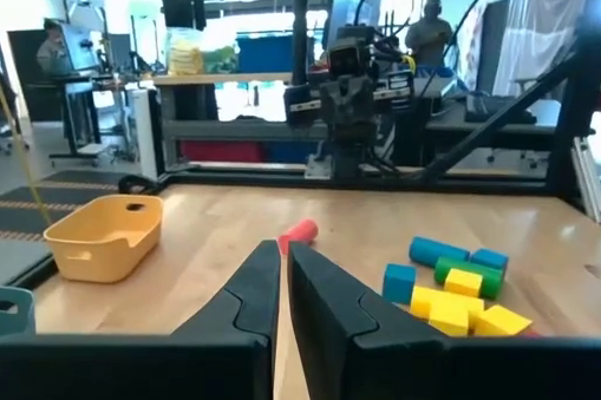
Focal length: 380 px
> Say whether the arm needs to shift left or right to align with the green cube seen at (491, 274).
Right.
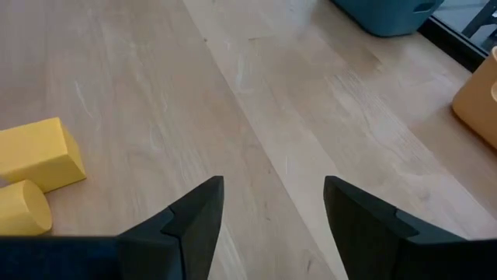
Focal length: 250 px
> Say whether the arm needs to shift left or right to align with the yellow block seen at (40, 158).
Left.
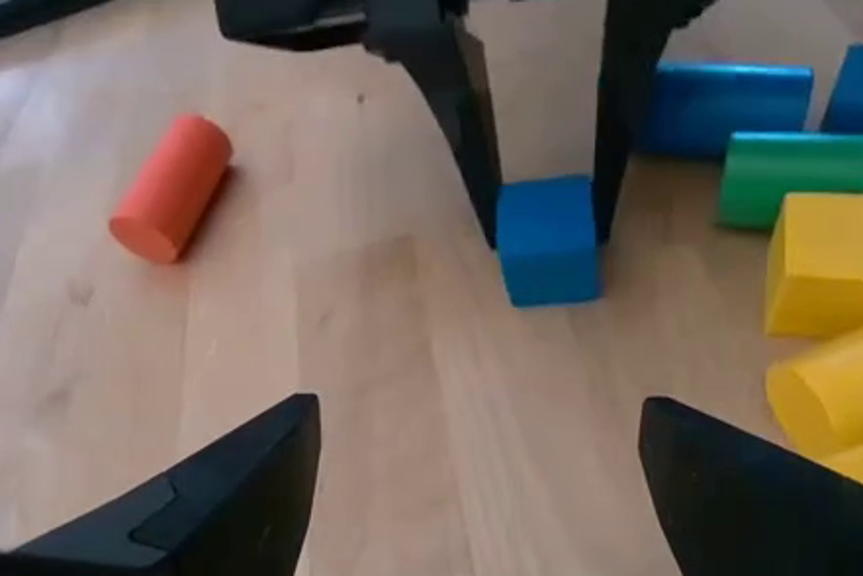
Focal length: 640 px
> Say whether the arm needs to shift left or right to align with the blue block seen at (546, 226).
Right.
